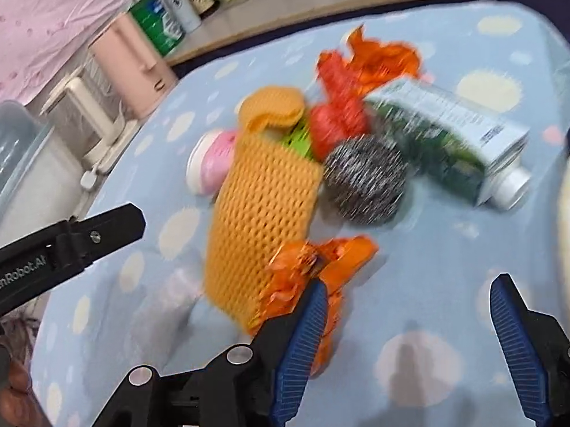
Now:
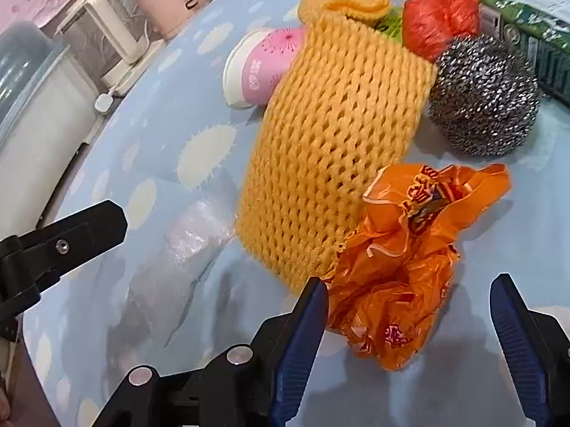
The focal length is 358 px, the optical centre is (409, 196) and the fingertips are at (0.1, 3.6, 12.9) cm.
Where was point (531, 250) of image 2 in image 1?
[399, 291]
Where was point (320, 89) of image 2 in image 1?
[246, 192]
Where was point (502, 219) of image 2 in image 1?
[380, 270]
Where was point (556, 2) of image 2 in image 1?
[420, 95]
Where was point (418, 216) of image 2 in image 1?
[310, 274]
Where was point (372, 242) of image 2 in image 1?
[274, 293]
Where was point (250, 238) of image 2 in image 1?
[213, 294]
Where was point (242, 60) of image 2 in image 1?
[200, 158]
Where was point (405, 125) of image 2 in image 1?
[301, 213]
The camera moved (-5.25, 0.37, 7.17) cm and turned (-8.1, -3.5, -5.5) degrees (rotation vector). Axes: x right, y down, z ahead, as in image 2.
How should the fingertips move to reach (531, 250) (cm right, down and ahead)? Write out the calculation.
Match in image 1: (399, 291)
Lens distortion: small
Corrected for the turn = (399, 291) rotated by (8.1, 3.5, 5.5) degrees = (414, 238)
Parallax in x = 414 − 531 = -117 px
Pixels from centre = 414 − 409 = 5 px
Depth = (focal length × move right − pixels from centre × move ahead) ÷ parallax = (358 × (-5.25) − 5 × 7.17) ÷ (-117) = (-1879.5 − 35.85) ÷ (-117) = -1915.35 ÷ (-117) = 16.4 cm
Right of the camera ≈ 5.9 cm
Down from the camera ≈ 2.6 cm
From the fingertips = (right, down, depth) − fingertips = (5.9, 2.6, 16.4) − (0.1, 3.6, 12.9) = (5.8, -1.0, 3.5) cm
Between the fingers? no
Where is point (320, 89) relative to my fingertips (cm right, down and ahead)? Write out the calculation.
Match in image 1: (246, 192)
Lens distortion: too large to triangulate
Depth ≈ 14.8 cm
Right of the camera ≈ -3.9 cm
Down from the camera ≈ -4.7 cm
From the fingertips = (right, down, depth) − fingertips = (-3.9, -4.7, 14.8) − (0.1, 3.6, 12.9) = (-4.0, -8.3, 1.9) cm
Between the fingers? no
